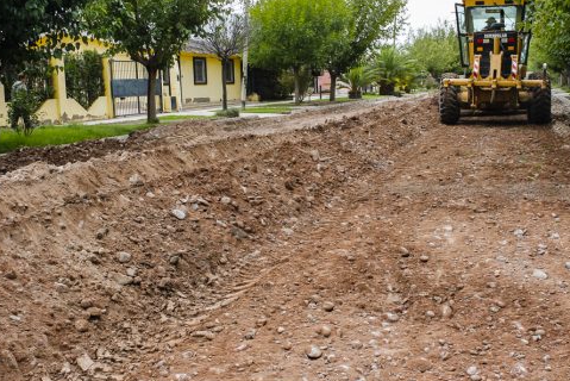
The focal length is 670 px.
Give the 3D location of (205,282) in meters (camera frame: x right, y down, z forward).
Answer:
(-0.65, 0.75, 5.46)

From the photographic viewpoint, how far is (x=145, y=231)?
585cm

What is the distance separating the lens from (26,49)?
10955 millimetres

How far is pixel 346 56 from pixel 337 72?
89 cm

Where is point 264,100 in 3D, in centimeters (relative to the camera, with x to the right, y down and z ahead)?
(-108, -476, 3564)

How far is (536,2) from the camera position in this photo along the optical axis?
13500mm

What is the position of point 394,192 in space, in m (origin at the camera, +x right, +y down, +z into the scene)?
(1.37, 0.02, 8.52)

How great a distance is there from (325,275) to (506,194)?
3579 millimetres

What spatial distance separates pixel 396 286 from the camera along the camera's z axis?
5.03 metres

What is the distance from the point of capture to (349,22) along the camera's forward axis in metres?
31.1

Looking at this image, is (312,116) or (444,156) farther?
(312,116)

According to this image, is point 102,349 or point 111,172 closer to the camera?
point 102,349

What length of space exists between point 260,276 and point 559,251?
2.48 meters

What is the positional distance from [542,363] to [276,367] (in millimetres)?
1450

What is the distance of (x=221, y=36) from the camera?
23.2m

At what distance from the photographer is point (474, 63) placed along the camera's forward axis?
16808mm

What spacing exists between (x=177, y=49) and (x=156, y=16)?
1.17 meters

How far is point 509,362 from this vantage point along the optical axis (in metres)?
3.77

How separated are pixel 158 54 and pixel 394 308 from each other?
1339cm

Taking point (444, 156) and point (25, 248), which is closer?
point (25, 248)

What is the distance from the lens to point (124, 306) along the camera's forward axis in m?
4.70

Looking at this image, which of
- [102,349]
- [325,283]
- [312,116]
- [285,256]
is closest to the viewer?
[102,349]

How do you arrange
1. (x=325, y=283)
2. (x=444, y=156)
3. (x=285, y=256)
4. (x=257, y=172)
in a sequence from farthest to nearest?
1. (x=444, y=156)
2. (x=257, y=172)
3. (x=285, y=256)
4. (x=325, y=283)
